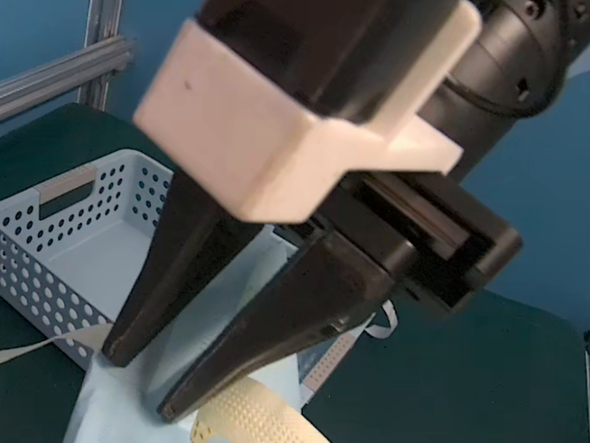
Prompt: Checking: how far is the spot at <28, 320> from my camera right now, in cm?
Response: 46.1

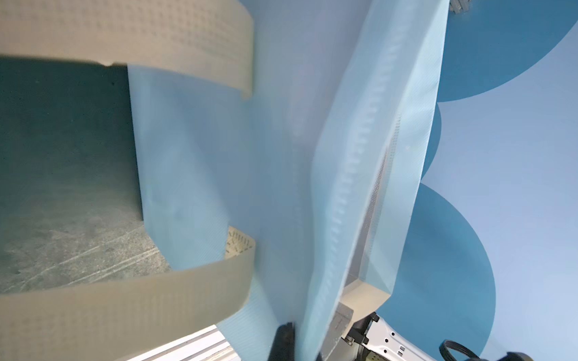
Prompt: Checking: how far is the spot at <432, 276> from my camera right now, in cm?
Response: 63.8

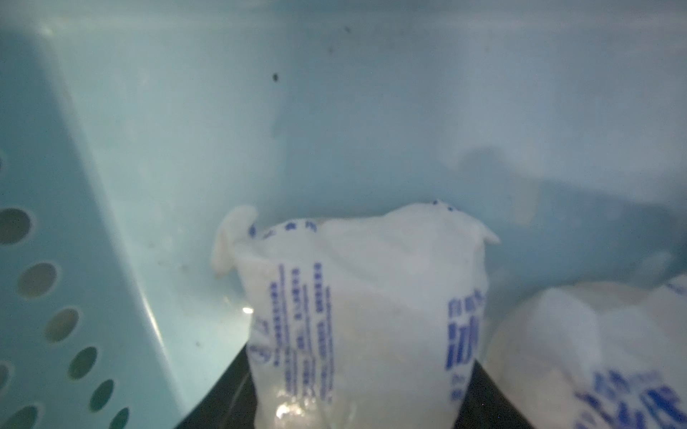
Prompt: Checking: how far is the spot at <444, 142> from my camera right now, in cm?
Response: 7.0

